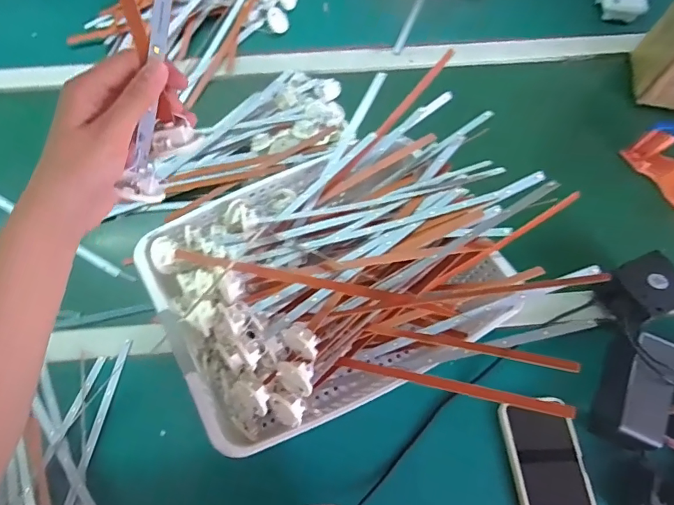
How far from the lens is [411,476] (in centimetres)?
51.0

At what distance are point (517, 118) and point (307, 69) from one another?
360 mm

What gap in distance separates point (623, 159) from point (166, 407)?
2.443 feet

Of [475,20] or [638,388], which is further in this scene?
[475,20]

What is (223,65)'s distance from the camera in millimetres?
725

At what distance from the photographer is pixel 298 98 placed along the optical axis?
0.70m

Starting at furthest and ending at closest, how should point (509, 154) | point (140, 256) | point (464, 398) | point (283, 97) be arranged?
point (509, 154) > point (283, 97) > point (464, 398) > point (140, 256)

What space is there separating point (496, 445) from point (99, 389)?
1.582 ft

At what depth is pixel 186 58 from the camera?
0.72 meters

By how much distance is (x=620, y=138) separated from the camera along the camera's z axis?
0.77 metres

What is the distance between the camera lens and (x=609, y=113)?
2.591 ft

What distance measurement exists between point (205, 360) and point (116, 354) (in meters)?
0.13

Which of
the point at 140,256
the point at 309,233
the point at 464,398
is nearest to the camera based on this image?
the point at 140,256

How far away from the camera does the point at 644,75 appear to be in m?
0.77

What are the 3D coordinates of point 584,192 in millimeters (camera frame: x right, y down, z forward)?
(376, -86, 773)

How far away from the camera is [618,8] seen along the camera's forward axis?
85.2 cm

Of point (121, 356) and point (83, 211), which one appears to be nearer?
point (83, 211)

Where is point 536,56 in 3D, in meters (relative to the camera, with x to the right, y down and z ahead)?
(0.320, -0.319, 0.837)

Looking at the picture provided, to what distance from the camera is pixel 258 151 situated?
64.9cm

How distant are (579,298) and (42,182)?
0.60 meters

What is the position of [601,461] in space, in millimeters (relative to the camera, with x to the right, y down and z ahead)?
(295, 241, 533)

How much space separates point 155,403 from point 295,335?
0.764 feet

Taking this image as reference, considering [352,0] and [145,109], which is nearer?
[145,109]
